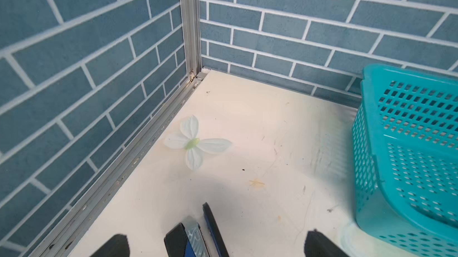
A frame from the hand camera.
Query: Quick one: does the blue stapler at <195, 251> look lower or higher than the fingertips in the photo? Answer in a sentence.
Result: The blue stapler at <195, 251> is lower in the photo.
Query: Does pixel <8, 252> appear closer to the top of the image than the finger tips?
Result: No.
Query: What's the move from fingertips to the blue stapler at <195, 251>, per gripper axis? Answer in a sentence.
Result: The displacement from the fingertips to the blue stapler at <195, 251> in the end-effector frame is 2.4 centimeters left, 12.7 centimeters down and 7.1 centimeters forward.
